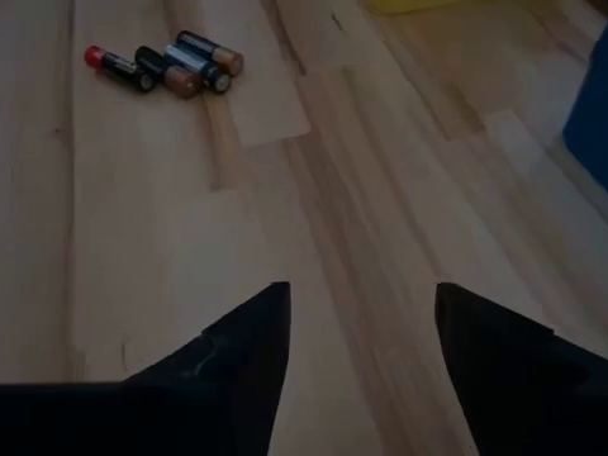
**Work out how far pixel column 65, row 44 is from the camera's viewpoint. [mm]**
about 292 millimetres

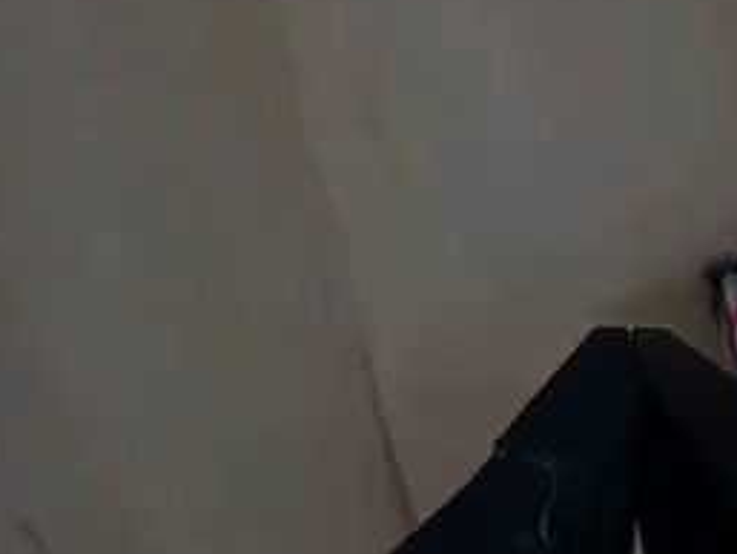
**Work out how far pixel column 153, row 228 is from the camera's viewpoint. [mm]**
about 206 millimetres

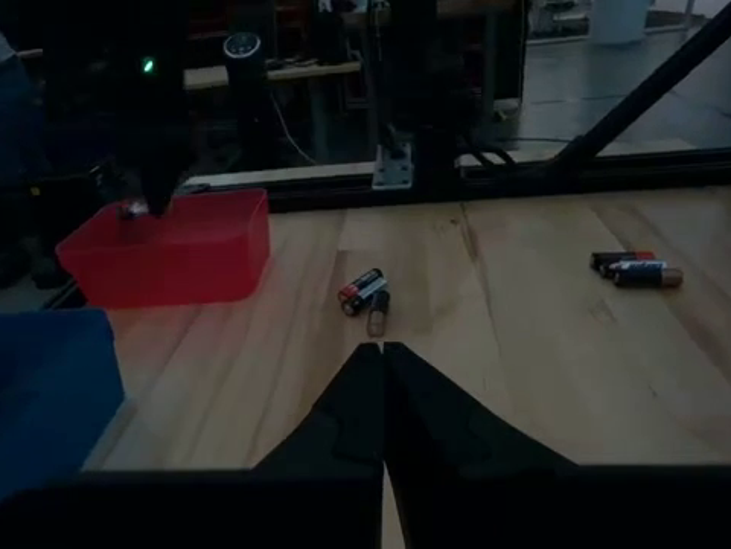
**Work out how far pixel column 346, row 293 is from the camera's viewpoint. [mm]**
about 430 millimetres

